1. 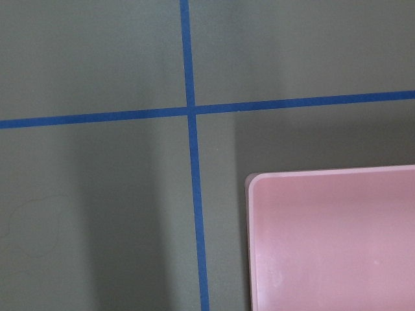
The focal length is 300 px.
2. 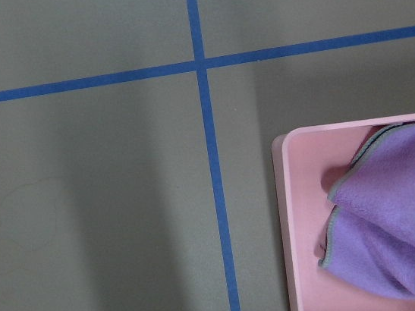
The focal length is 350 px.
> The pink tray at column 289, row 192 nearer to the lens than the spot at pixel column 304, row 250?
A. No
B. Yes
B.
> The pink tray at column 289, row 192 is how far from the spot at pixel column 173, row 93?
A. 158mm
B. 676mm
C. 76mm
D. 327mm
A.
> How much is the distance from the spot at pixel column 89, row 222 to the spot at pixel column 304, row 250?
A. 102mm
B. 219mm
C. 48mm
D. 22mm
B.
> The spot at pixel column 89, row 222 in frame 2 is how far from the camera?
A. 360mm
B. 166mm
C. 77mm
A.
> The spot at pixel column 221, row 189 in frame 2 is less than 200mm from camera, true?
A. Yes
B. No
B.
